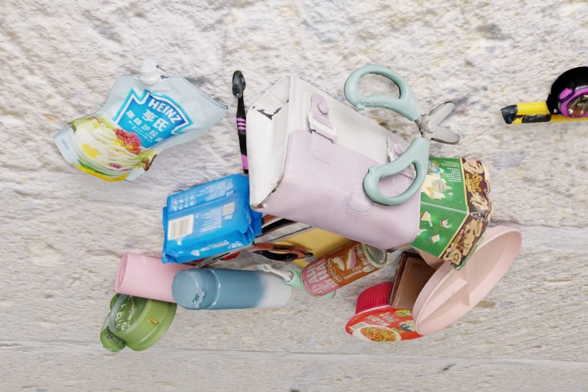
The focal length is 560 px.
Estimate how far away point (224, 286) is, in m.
0.86
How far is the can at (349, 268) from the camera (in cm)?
89.6
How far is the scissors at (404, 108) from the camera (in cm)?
60.2
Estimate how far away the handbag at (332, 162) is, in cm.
62.5
